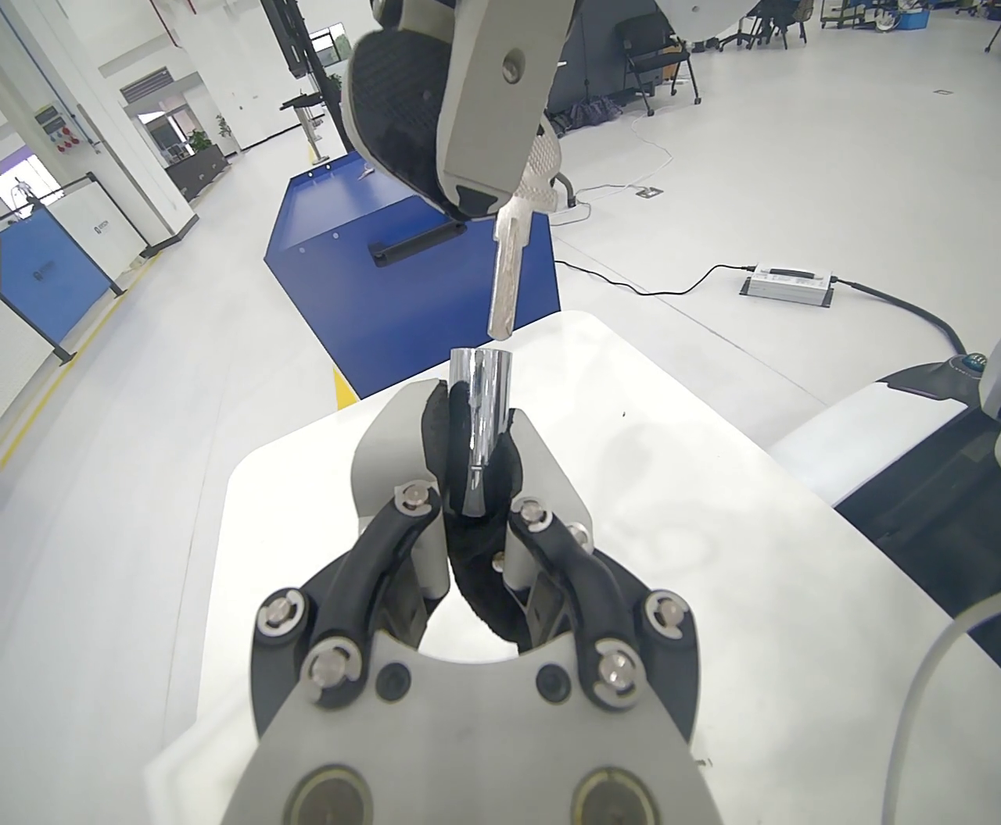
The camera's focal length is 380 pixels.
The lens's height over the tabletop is 0.345 m.
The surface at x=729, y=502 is 0.000 m above the tabletop.
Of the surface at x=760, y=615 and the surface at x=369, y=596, the surface at x=369, y=596 is higher.
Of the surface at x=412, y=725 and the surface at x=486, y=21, the surface at x=412, y=725 is lower.
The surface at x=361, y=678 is 0.279 m above the tabletop.
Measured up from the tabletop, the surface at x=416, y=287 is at 0.099 m.
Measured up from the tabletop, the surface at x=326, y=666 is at 0.281 m.
